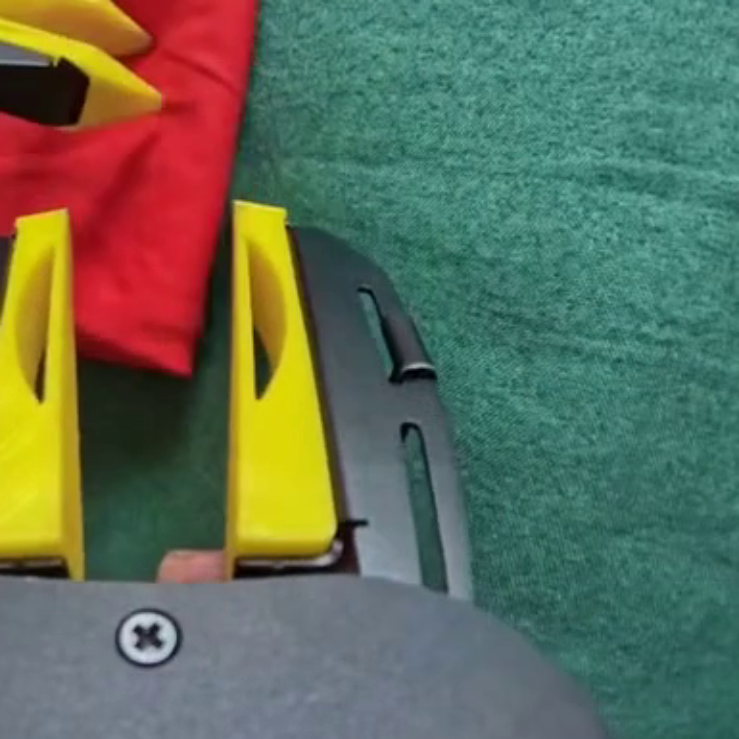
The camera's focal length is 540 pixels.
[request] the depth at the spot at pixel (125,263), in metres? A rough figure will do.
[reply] Depth: 0.19 metres.
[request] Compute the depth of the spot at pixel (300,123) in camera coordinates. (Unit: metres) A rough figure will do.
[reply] Looks like 0.19 metres.
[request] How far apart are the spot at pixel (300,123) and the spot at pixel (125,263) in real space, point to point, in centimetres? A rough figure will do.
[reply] They're about 9 centimetres apart.
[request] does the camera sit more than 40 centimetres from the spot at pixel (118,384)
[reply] nope
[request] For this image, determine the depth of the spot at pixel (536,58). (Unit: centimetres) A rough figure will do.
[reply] Roughly 17 centimetres from the viewpoint.
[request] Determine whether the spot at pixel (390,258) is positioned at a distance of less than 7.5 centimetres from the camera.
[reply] nope
